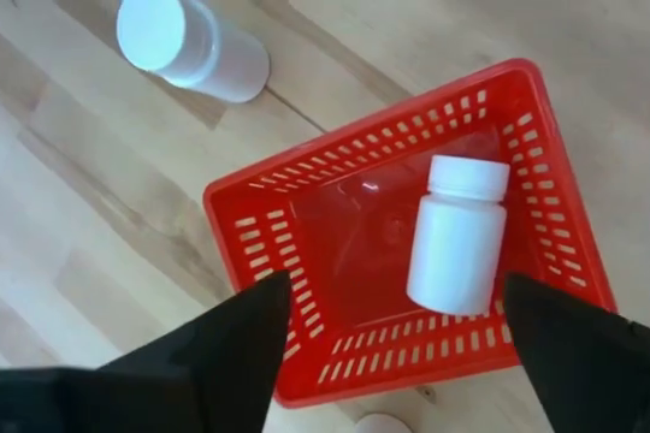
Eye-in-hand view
Q1. Which side edge, left or right, could the bottle at pixel (462, 214) reach only after the longer sideways trip?
A1. Left.

Q2. In a left-to-right mirrored copy of this picture, which half holds the cap at pixel (468, 178): right or left?
A2. Left.

Q3. Would the cap at pixel (468, 178) get closer to the centre if the camera's view shifted right?
A3. Yes.

